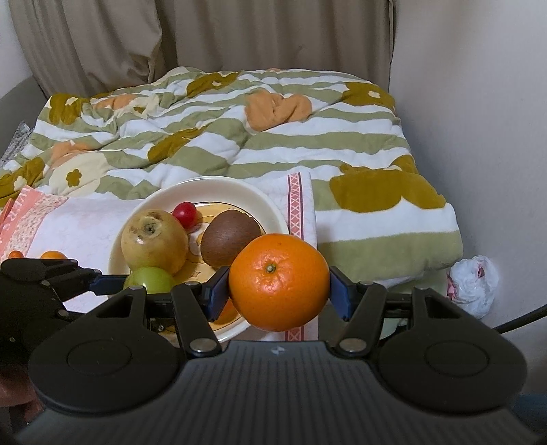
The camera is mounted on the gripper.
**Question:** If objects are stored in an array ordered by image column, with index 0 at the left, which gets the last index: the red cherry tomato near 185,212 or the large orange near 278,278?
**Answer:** the large orange

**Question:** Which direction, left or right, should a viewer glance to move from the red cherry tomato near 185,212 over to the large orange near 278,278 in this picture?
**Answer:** right

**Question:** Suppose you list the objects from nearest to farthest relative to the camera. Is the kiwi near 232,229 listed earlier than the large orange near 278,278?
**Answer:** no

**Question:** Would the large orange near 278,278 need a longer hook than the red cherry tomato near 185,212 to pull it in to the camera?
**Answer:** no

